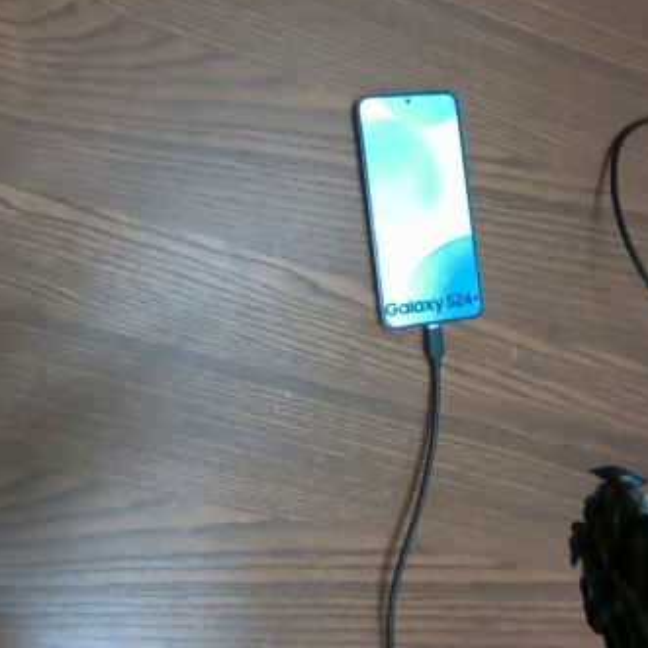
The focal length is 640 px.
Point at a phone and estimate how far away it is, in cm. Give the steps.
Pixel: (416, 177)
Opposite edges: (404, 94), (433, 321)
Size in the image = √((433 - 404)² + (321 - 94)²) = 229 px
Physical size ≈ 15.5 cm
Depth = focal length × physical size / size in the image = 640 × 15.5 / 229 = 43.3 cm
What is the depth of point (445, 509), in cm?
43.9
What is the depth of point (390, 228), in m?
0.426
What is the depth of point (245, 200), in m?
0.412
